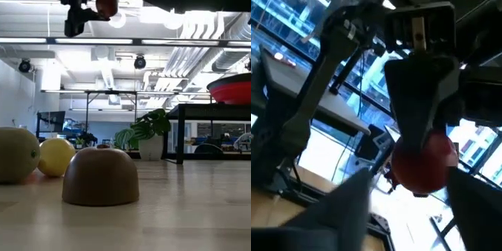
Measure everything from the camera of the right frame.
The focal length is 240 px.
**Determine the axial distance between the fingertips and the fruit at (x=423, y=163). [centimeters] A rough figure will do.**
5

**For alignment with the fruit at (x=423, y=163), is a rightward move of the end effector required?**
Yep

